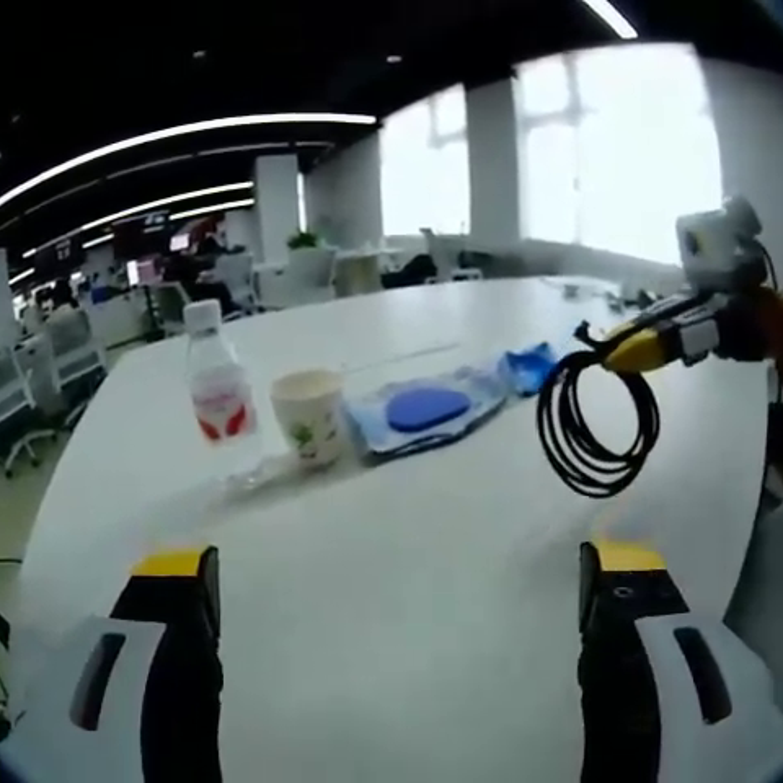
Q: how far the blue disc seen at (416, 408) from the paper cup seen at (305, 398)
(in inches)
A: 6.1 inches.
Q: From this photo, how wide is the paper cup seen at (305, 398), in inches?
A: 2.3 inches.
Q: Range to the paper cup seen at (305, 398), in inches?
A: 11.6 inches.
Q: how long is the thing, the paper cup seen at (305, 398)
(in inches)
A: 3.7 inches.
